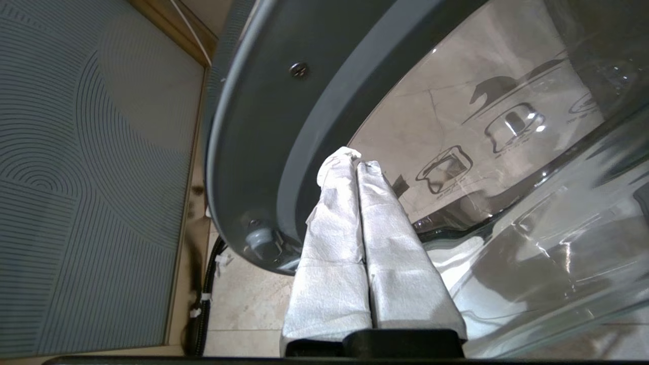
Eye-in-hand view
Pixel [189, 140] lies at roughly 51.9 in from the camera.
